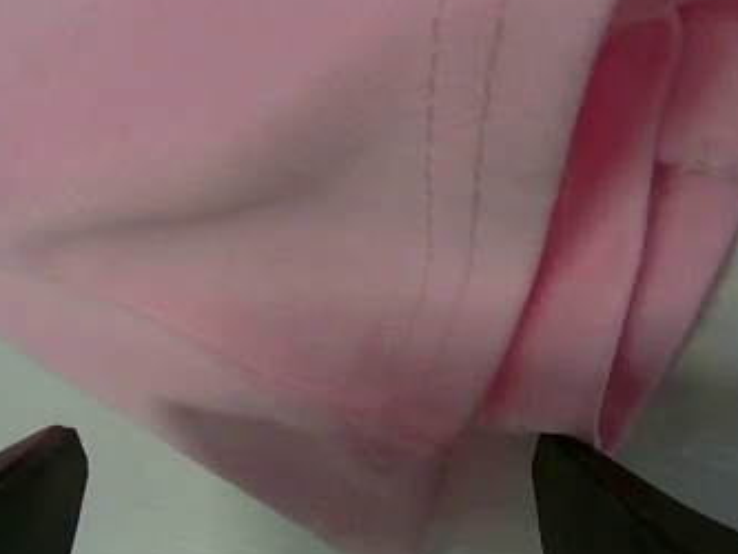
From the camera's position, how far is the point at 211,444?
0.175 metres

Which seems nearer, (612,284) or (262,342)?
(612,284)

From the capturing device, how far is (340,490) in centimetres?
16.5

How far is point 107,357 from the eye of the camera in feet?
0.593

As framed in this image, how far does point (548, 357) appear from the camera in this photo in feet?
0.443

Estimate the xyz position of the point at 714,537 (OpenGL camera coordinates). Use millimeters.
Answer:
(38, -29, -95)

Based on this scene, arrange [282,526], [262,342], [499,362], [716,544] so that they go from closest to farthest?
[716,544] < [499,362] < [262,342] < [282,526]

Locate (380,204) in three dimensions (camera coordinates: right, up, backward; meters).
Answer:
(0.002, 0.010, -0.129)

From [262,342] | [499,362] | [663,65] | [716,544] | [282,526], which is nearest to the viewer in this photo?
[716,544]

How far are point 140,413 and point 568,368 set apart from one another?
0.093 m

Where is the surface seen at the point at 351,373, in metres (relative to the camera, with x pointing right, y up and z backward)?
(-0.003, -0.017, -0.152)

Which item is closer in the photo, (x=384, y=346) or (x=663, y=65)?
(x=663, y=65)

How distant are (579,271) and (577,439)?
29 mm

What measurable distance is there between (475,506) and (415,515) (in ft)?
0.037

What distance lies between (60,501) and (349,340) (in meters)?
0.054

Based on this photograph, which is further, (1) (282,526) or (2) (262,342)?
(1) (282,526)

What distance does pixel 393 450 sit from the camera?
155 mm

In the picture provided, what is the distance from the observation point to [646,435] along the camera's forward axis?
13.9 centimetres

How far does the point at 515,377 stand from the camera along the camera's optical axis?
13.9cm

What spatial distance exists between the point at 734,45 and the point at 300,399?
0.300 ft

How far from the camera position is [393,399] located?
14.9 cm

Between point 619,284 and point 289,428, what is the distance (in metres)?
0.069

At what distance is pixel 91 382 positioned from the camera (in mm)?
185
